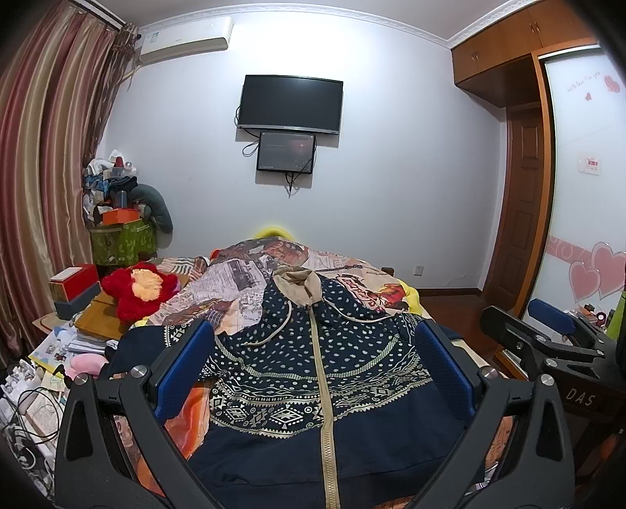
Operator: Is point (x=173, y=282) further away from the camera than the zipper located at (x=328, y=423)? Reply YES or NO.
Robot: YES.
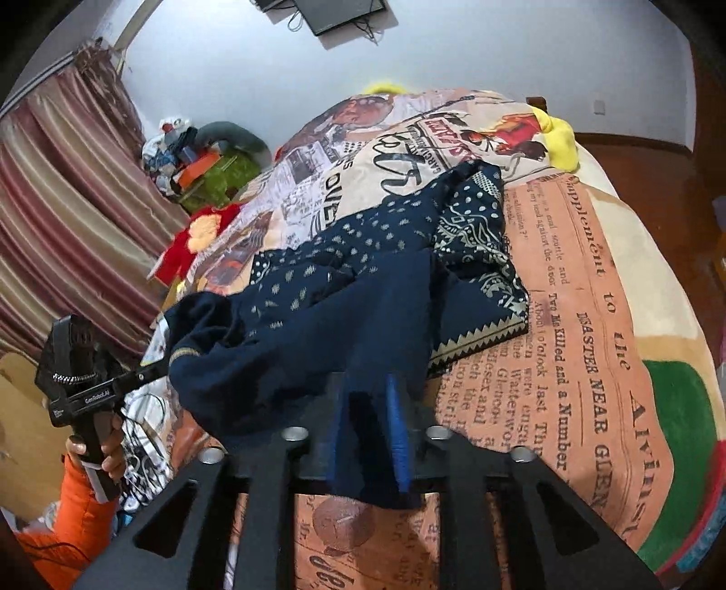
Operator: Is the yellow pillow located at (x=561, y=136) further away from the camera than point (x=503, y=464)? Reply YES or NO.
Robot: YES.
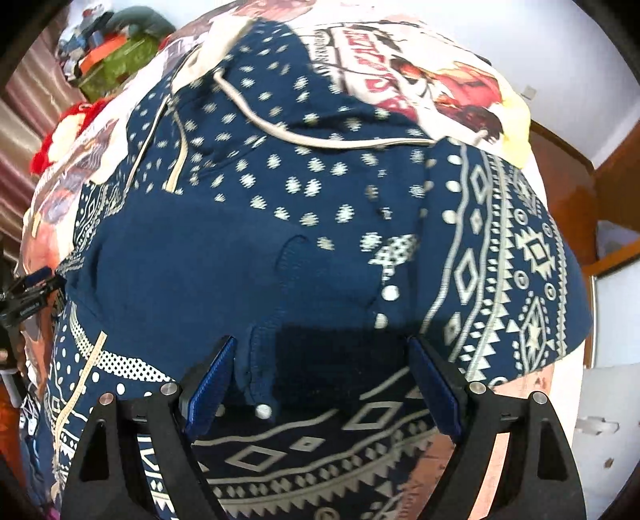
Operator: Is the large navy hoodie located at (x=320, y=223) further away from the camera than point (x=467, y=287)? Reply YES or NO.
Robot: YES.
